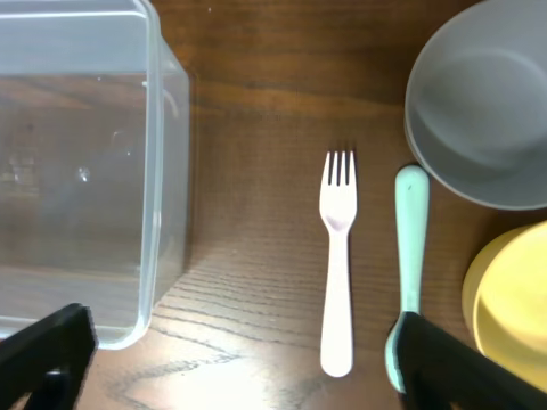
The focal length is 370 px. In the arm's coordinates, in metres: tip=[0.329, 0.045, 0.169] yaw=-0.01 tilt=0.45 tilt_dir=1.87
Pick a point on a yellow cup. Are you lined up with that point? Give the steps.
Yellow cup: pixel (535, 285)
Spot straight below the gripper: (276, 250)
Error right in the image: about 0.175 m
Error up in the image: about -0.019 m
Image right, in the arm's axes = (cos(yaw), sin(yaw)) = (cos(-0.01), sin(-0.01)) = (1.000, -0.010)
Image up, in the arm's axes = (-sin(yaw), cos(yaw)) = (0.010, 1.000)
Move = error right * image right + error up * image up = 0.175 * (1.000, -0.010) + (-0.019) * (0.010, 1.000) = (0.175, -0.021) m
New position = tip + move = (0.329, 0.045) + (0.175, -0.021) = (0.504, 0.024) m
Distance to move = sqrt(0.175^2 + (-0.021)^2) = 0.176 m
Lined up (within 0.02 m)? 0.176 >= 0.02, so no
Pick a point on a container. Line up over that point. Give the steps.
Container: pixel (33, 89)
Spot straight below the gripper: (276, 250)
Error right in the image: about -0.198 m
Error up in the image: about 0.128 m
Image right, in the arm's axes = (cos(yaw), sin(yaw)) = (cos(-0.01), sin(-0.01)) = (1.000, -0.010)
Image up, in the arm's axes = (-sin(yaw), cos(yaw)) = (0.010, 1.000)
Move = error right * image right + error up * image up = -0.198 * (1.000, -0.010) + 0.128 * (0.010, 1.000) = (-0.197, 0.130) m
New position = tip + move = (0.329, 0.045) + (-0.197, 0.130) = (0.132, 0.175) m
Distance to move = sqrt((-0.197)^2 + 0.130^2) = 0.236 m
Lined up to begin with (within 0.02 m)? 0.236 >= 0.02, so no
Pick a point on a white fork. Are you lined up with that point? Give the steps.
White fork: pixel (337, 199)
Spot straight below the gripper: (276, 250)
Error right in the image: about 0.044 m
Error up in the image: about 0.038 m
Image right, in the arm's axes = (cos(yaw), sin(yaw)) = (cos(-0.01), sin(-0.01)) = (1.000, -0.010)
Image up, in the arm's axes = (-sin(yaw), cos(yaw)) = (0.010, 1.000)
Move = error right * image right + error up * image up = 0.044 * (1.000, -0.010) + 0.038 * (0.010, 1.000) = (0.044, 0.038) m
New position = tip + move = (0.329, 0.045) + (0.044, 0.038) = (0.373, 0.083) m
Distance to move = sqrt(0.044^2 + 0.038^2) = 0.058 m
Lined up (within 0.02 m)? 0.058 >= 0.02, so no
